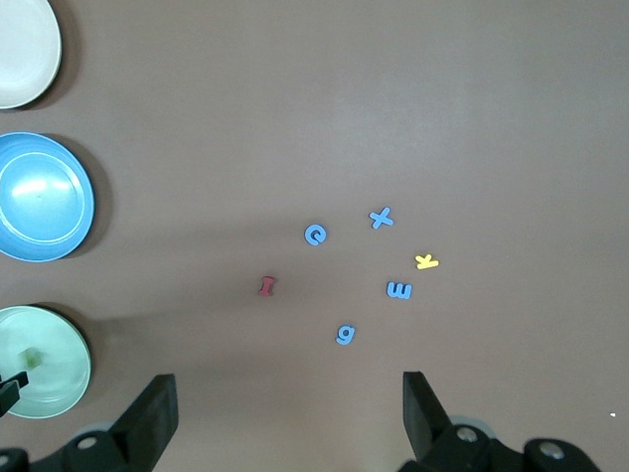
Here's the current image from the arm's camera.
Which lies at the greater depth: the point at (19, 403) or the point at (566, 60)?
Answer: The point at (19, 403)
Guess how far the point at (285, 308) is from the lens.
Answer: 62.7 cm
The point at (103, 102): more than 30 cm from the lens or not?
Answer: Yes
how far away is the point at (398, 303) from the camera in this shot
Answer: 62.2 cm
